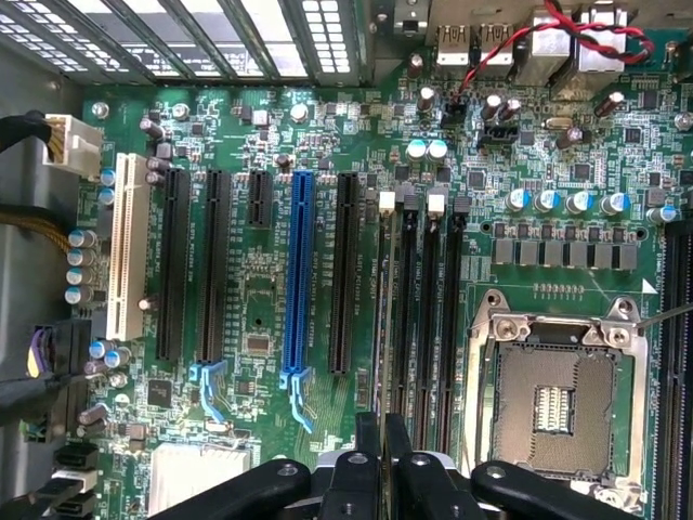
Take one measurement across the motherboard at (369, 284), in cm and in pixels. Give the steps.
Actual size ≈ 27.8 cm
Edges: (75, 286), (682, 283)
Size in pixels = √((682 - 75)² + (286 - 283)²) = 607 px
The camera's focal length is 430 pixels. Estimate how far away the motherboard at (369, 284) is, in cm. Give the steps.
Depth = focal length · actual size / size in pixels = 430 · 27.8 / 607 = 19.7 cm
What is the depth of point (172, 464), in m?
0.196
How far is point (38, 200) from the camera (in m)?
0.199
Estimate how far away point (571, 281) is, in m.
0.189
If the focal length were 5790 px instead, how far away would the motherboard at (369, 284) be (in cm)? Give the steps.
Depth = focal length · actual size / size in pixels = 5790 · 27.8 / 607 = 265.2 cm
